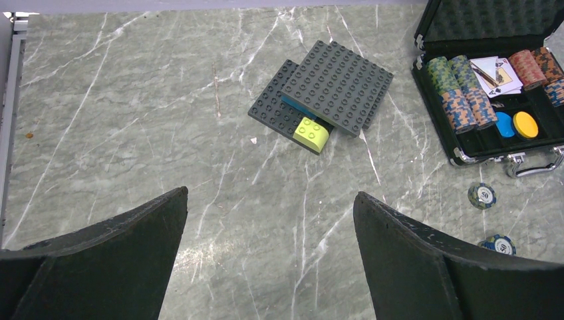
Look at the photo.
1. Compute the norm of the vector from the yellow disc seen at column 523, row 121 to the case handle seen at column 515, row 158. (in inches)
4 inches
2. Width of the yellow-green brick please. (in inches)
2 inches
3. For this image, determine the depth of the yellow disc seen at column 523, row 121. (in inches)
20 inches
